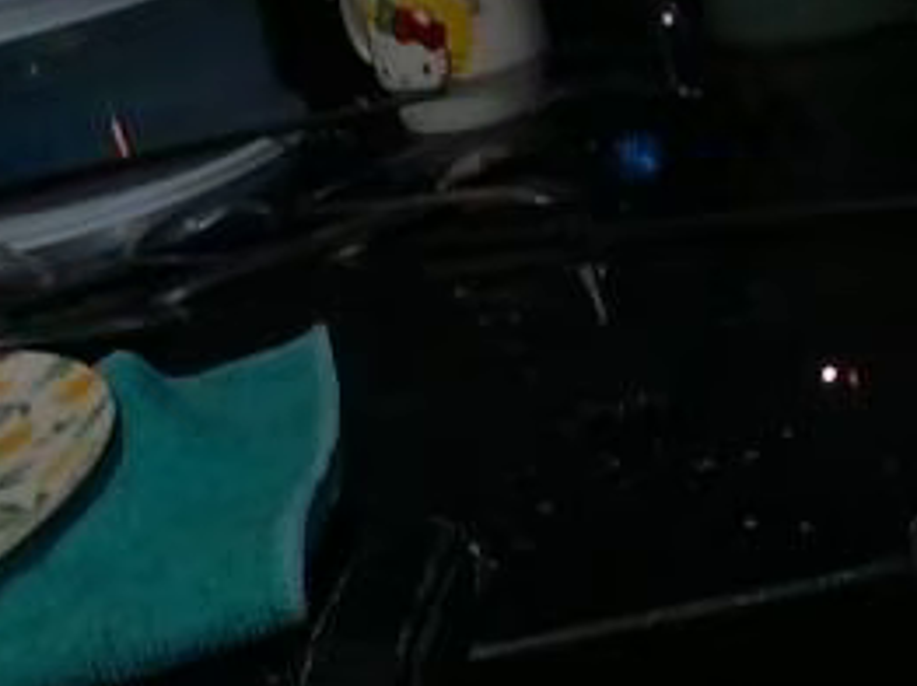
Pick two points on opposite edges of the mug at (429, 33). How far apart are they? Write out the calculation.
Actual size ≈ 9.0 cm
Edges: (355, 48), (540, 12)
Apparent size = √((540 - 355)² + (48 - 12)²) = 188 px
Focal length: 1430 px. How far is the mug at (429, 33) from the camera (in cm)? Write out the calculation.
Depth = focal length · actual size / apparent size = 1430 · 9.0 / 188 = 68.5 cm
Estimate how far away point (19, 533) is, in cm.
35.6
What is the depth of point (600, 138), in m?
0.605
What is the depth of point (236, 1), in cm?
66.9
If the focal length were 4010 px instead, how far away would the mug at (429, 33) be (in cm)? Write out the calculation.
Depth = focal length · actual size / apparent size = 4010 · 9.0 / 188 = 192.0 cm
